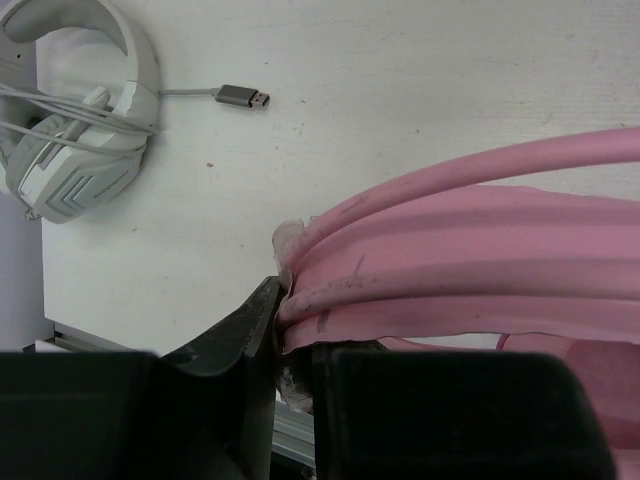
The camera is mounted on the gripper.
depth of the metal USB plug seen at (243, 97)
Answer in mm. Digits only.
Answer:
322
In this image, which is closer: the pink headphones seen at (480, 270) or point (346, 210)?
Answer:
pink headphones seen at (480, 270)
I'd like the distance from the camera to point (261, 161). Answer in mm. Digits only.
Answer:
337
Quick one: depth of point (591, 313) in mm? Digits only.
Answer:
75
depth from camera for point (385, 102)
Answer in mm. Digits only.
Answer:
288
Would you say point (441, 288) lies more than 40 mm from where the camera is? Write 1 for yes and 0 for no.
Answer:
1
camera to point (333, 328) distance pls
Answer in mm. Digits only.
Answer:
94
